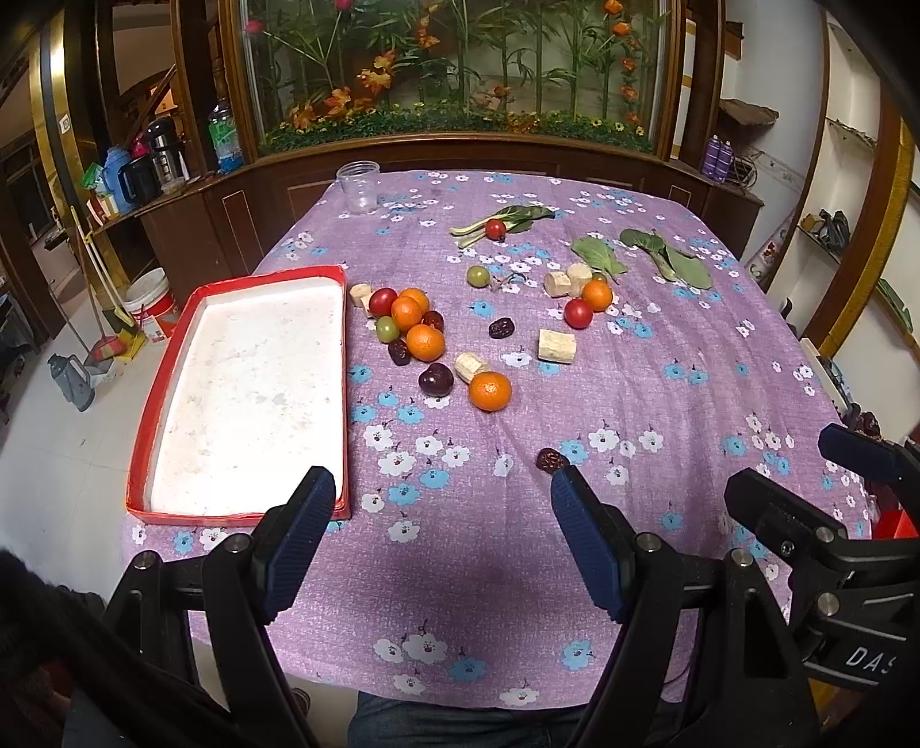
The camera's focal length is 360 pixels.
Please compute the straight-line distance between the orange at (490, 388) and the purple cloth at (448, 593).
160 mm
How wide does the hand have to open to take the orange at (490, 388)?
35 mm
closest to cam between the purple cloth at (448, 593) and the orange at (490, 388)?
the purple cloth
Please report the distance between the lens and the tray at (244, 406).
297 mm
